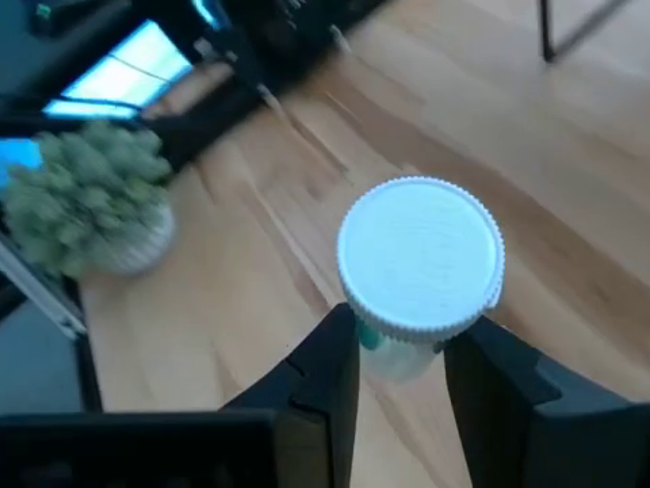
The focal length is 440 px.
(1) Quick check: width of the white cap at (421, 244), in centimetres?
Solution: 2.6
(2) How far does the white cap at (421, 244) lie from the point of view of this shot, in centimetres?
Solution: 7.0
